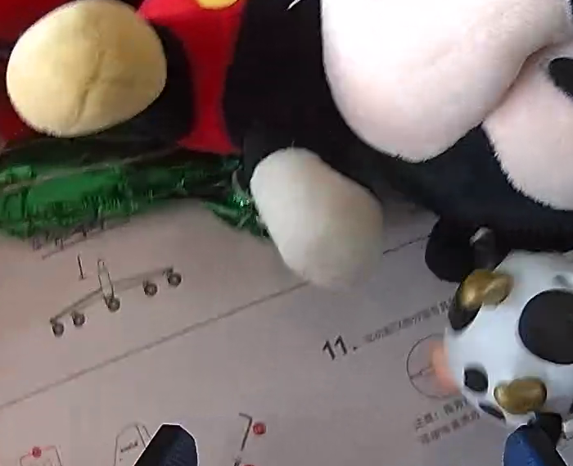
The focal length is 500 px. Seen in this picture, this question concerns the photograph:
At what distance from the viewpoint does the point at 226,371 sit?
156mm

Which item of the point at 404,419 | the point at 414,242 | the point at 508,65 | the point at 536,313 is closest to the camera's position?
the point at 508,65

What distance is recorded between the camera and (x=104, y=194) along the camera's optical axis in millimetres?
170

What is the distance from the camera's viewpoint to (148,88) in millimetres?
102

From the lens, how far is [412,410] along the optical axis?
147mm

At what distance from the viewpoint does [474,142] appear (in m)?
0.11

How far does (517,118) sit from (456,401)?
92 millimetres

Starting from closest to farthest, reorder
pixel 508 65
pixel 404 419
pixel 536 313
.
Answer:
pixel 508 65 → pixel 536 313 → pixel 404 419

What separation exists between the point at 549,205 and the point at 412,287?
62 mm

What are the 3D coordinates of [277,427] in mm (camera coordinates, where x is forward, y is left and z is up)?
(148, 4, -60)

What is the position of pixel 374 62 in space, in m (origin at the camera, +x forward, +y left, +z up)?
(0.102, -0.018, 0.036)

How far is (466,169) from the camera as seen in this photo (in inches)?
4.39

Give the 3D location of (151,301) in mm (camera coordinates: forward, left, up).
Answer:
(167, 46, -22)

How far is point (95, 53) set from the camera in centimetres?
9.3

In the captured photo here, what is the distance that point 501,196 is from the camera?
11.2 centimetres

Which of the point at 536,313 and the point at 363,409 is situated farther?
the point at 363,409

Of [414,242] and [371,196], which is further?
[414,242]

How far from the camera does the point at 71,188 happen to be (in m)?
0.17

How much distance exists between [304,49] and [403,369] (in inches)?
3.94

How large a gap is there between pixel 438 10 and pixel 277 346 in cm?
11.1

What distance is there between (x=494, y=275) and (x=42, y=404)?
0.15 meters

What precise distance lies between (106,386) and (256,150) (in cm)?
9.2

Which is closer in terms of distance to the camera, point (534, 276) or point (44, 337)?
point (534, 276)
